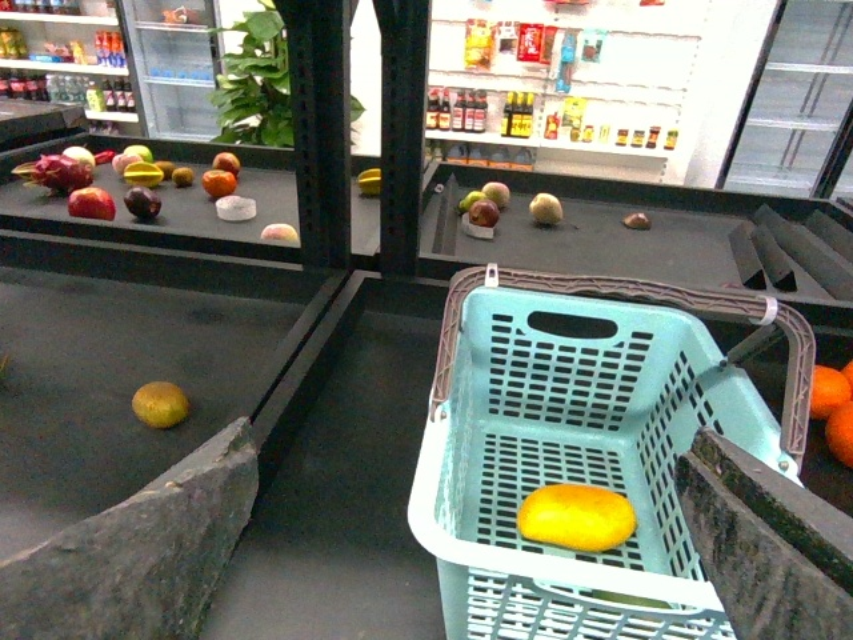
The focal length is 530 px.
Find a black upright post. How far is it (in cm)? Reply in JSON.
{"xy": [320, 135], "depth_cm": 86.7}
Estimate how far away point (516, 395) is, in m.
0.693
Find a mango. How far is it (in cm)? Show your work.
Position in the image: (576, 519)
Opposite edges: (517, 518), (636, 518)
Span in the image = 636 - 517 = 119 px
Physical span ≈ 11.9 cm
Distance = focal length * physical span / span in the image = 530 * 11.9 / 119 = 53.0 cm
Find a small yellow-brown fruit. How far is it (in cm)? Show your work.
Position in the image: (159, 404)
Opposite edges: (141, 386), (179, 423)
Span in the image = sqrt((179 - 141)^2 + (423 - 386)^2) = 53 px
Physical span ≈ 7.2 cm
Distance = focal length * physical span / span in the image = 530 * 7.2 / 53 = 72.0 cm
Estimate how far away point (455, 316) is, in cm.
43.8
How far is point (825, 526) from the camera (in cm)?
7.1
